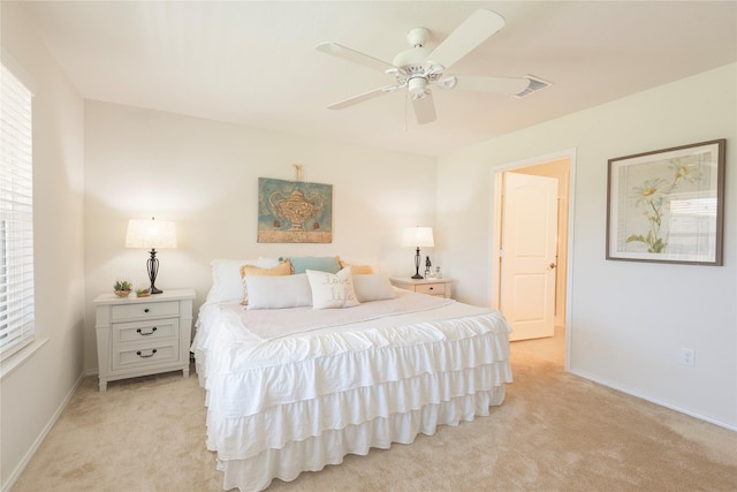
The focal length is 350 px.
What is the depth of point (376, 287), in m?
3.037
